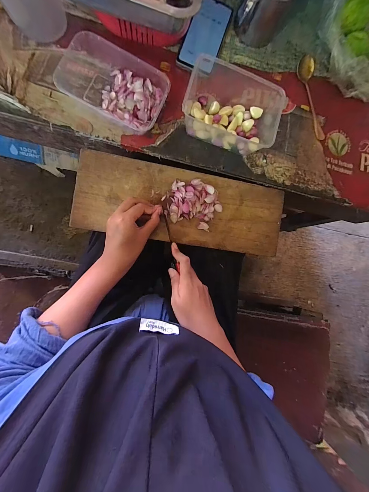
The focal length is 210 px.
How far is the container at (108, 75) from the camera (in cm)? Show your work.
Edge pixels: (63, 53), (161, 109)
True size across the view: about 20.3 cm
Size in pixels = sqrt((161 - 63)^2 + (109 - 53)^2) = 113 px
Distance = focal length * true size / size in pixels = 210 * 20.3 / 113 = 37.7 cm
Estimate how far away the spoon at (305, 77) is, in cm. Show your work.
Edge pixels: (306, 55), (318, 140)
True size across the view: about 19.0 cm
Size in pixels = sqrt((318 - 306)^2 + (140 - 55)^2) = 86 px
Distance = focal length * true size / size in pixels = 210 * 19.0 / 86 = 46.4 cm
